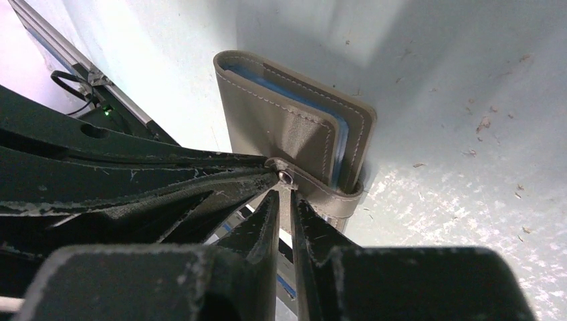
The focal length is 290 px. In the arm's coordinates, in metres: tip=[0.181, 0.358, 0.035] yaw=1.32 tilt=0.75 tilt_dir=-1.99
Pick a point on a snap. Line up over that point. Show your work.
Snap: at (287, 176)
Spot straight below the gripper: (311, 172)
Gap right in the picture ≈ 0.000 m
Gap up in the picture ≈ 0.012 m
Picture right, in the arm's axes = (cos(yaw), sin(yaw)) = (cos(1.32), sin(1.32)) = (0.248, 0.969)
Picture up, in the arm's axes = (-sin(yaw), cos(yaw)) = (-0.969, 0.248)
Move = gap right * picture right + gap up * picture up = 0.000 * (0.248, 0.969) + 0.012 * (-0.969, 0.248) = (-0.012, 0.003) m
Goal = tip + move = (0.181, 0.358) + (-0.012, 0.003) = (0.169, 0.361) m
Distance to move = sqrt((-0.012)^2 + 0.003^2) = 0.012 m
Lined up before moving (within 0.02 m)? 0.012 < 0.02, so yes
